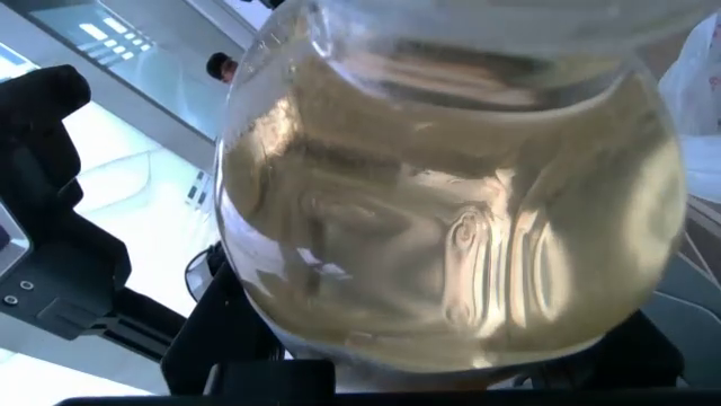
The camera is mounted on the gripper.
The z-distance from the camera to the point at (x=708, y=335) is 87 centimeters.
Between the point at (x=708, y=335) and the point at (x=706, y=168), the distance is 78 centimeters.
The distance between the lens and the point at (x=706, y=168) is 37 centimeters.
